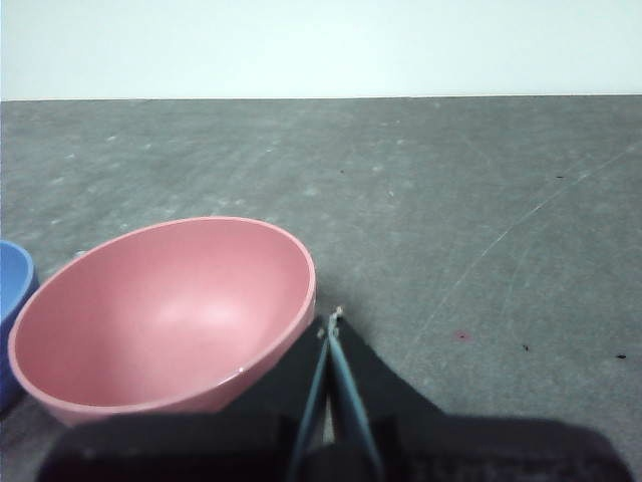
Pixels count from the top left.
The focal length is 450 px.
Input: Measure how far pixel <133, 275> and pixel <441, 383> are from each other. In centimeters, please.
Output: Roughly 19.7 centimeters
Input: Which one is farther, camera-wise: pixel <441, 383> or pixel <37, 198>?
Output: Pixel <37, 198>
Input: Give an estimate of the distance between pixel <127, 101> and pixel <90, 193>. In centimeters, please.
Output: Roughly 40.2 centimeters
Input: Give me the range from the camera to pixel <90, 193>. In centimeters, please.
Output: Roughly 51.8 centimeters
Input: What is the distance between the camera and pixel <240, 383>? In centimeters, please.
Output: Roughly 17.7 centimeters
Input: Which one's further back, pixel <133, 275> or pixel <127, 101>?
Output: Pixel <127, 101>
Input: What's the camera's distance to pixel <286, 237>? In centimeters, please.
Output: Roughly 26.7 centimeters
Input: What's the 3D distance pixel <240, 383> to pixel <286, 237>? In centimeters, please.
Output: Roughly 10.8 centimeters
